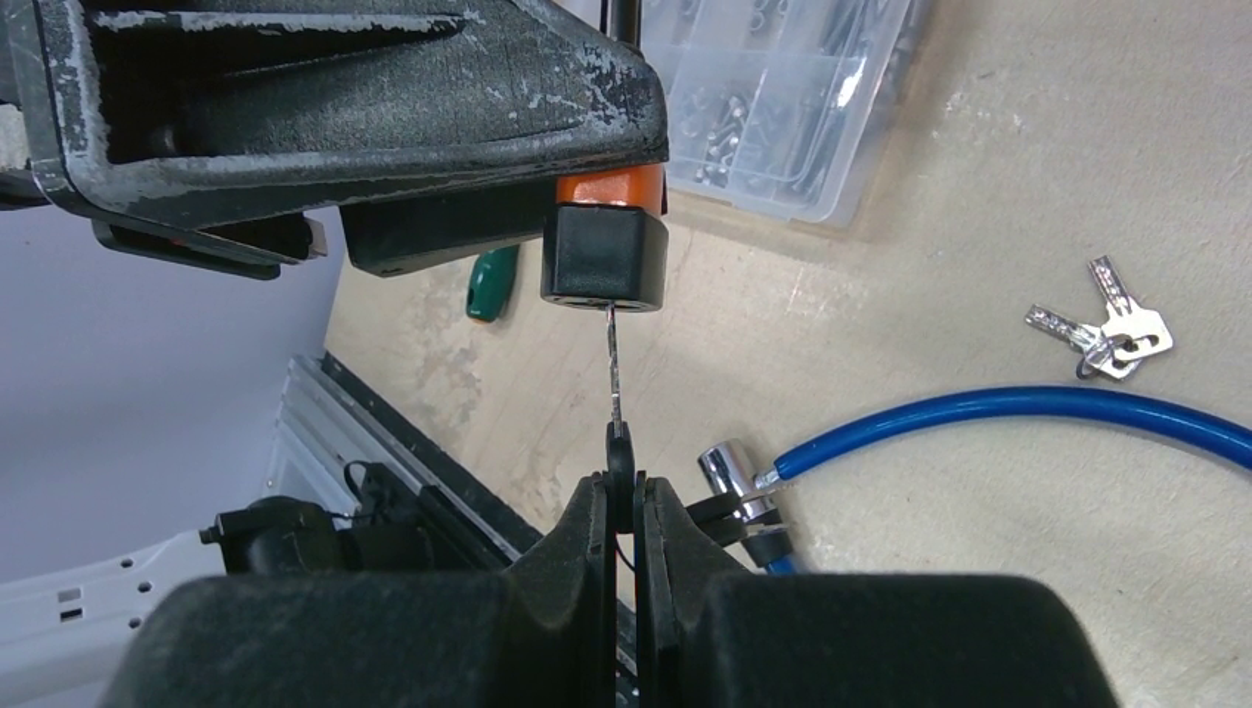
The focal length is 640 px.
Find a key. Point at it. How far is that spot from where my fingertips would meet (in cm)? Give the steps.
Where the fingertips would meet: pixel (629, 476), depth ≈ 14.8 cm
Key: pixel (1133, 328), depth ≈ 23.0 cm
Ahead = object depth - fingertip depth = 23.0 - 14.8 = 8.2 cm
Right of the fingertips ≈ 18.2 cm
Down from the fingertips ≈ -3.9 cm
Total distance = √(ahead² + right² + down²) = √(8.2² + 18.2² + (-3.9)²) = 20.3 cm
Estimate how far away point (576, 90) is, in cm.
10.2
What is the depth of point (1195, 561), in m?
0.218
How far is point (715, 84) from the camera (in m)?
0.306
